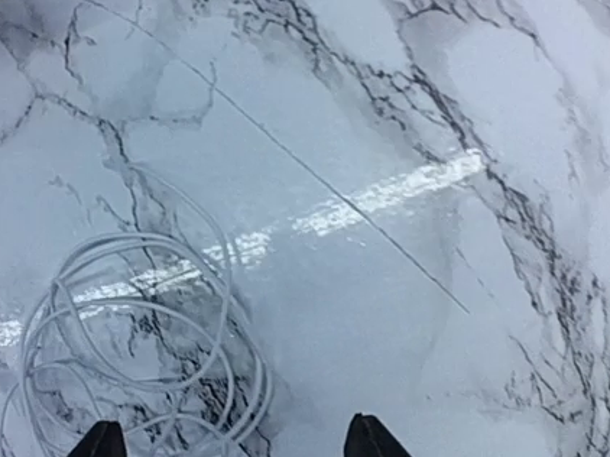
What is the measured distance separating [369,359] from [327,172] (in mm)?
62

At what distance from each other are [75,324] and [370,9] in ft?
0.494

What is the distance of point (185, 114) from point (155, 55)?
0.025m

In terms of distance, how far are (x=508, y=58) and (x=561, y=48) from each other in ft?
0.083

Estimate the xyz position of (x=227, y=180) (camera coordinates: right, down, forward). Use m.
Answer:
(-0.025, -0.016, 0.160)

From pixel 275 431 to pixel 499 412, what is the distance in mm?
77

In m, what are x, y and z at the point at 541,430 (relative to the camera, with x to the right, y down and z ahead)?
(0.087, 0.072, 0.158)

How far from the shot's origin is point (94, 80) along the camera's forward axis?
0.160 metres

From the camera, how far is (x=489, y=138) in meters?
0.163

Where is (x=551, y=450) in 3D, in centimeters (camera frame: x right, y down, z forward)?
(9.2, 8.1, 15.7)

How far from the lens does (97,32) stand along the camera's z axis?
16.1cm

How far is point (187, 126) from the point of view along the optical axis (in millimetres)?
160

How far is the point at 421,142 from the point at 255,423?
0.350 feet

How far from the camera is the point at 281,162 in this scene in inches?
6.31

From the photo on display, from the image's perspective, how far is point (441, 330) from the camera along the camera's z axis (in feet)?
0.521

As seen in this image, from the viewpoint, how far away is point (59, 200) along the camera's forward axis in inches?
6.20

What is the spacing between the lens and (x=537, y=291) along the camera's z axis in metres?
0.160

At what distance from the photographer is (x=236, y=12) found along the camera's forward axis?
0.163 meters
